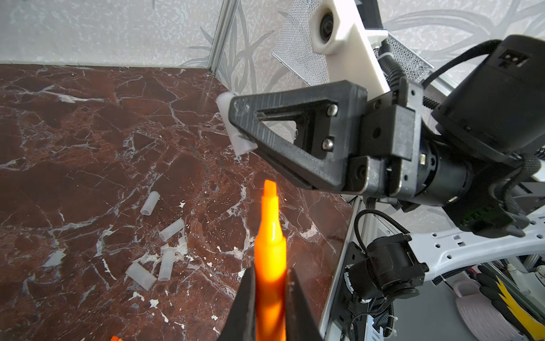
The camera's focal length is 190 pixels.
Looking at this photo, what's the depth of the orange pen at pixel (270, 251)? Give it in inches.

3.1 inches

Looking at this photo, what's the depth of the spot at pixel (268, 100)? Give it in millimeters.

117 millimeters

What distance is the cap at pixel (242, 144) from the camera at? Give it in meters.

0.120 meters

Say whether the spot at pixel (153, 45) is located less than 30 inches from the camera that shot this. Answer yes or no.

Yes

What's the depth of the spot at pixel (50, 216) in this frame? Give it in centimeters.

24.7 centimeters

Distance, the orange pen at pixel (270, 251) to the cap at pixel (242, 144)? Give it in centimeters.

6.4 centimeters

